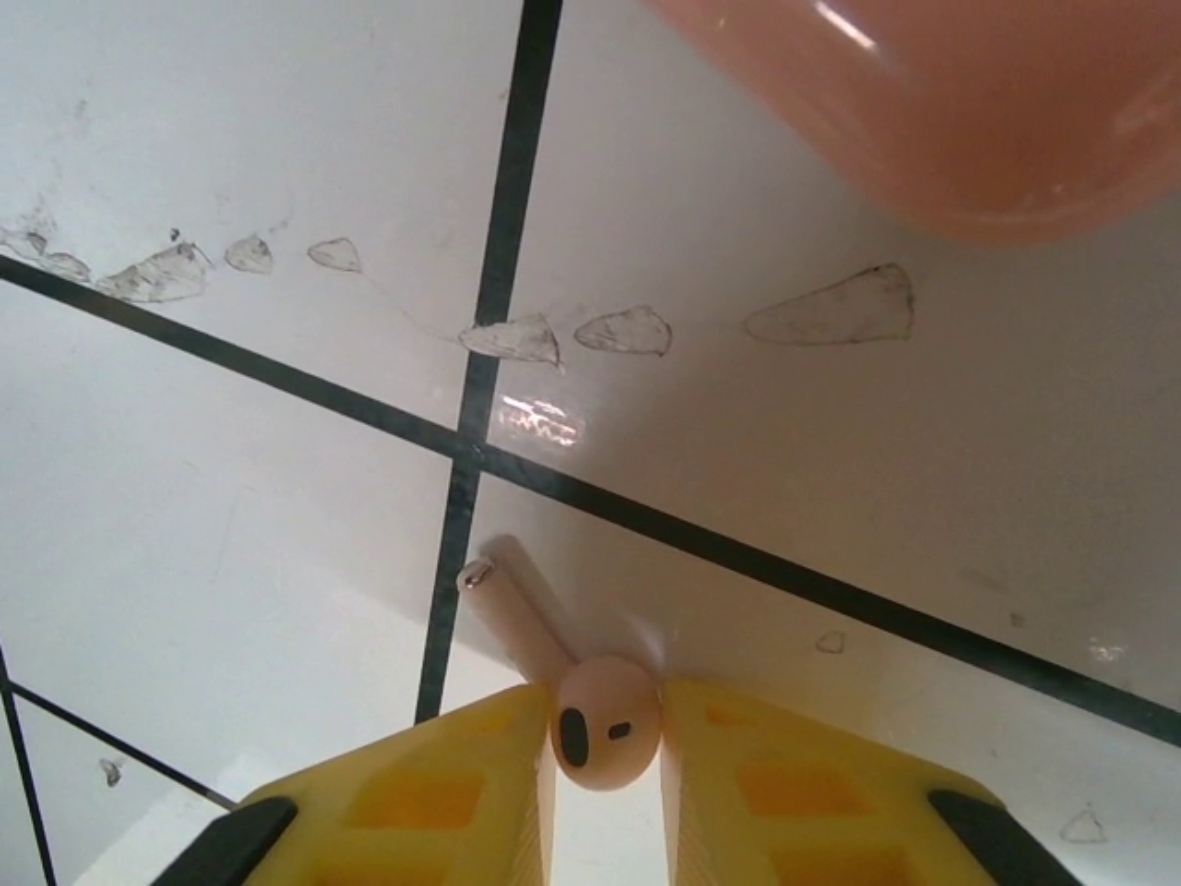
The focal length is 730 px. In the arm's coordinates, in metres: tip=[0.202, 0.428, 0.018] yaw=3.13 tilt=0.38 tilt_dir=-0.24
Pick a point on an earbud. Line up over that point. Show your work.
Earbud: at (606, 724)
Where the gripper would land: (606, 719)
Error right in the image: about 0.002 m
Error up in the image: about 0.002 m
Image right, in the arm's axes = (cos(yaw), sin(yaw)) = (cos(3.13), sin(3.13)) = (-1.000, 0.012)
Image up, in the arm's axes = (-sin(yaw), cos(yaw)) = (-0.012, -1.000)
Move = error right * image right + error up * image up = 0.002 * (-1.000, 0.012) + 0.002 * (-0.012, -1.000) = (-0.002, -0.002) m
Target = tip + move = (0.202, 0.428) + (-0.002, -0.002) = (0.200, 0.426) m
Distance to move = sqrt((-0.002)^2 + (-0.002)^2) = 0.003 m
Lined up before moving (within 0.02 m)? 0.003 < 0.02, so yes
